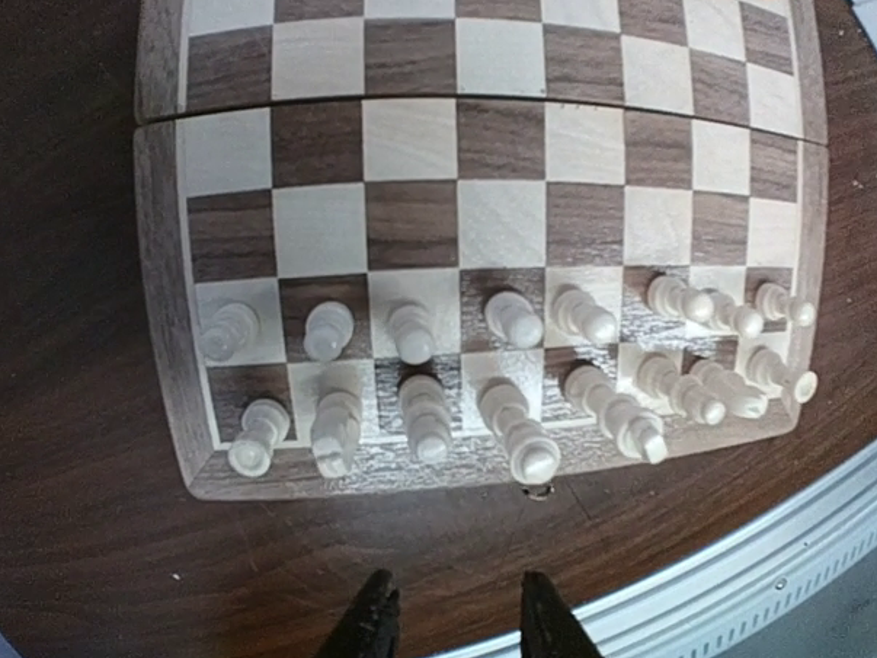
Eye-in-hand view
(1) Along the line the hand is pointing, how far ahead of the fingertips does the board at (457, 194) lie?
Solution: Around 10 cm to go.
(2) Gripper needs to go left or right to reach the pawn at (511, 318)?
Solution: Right, as far as I can tell.
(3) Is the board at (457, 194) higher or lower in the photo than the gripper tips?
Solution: In the photo, the board at (457, 194) appears higher than the gripper tips.
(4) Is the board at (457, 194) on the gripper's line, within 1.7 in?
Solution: no
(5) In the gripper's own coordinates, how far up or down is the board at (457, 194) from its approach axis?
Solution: Move the gripper 7 cm up.
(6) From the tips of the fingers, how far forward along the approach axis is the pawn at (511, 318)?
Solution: It's 8 cm.
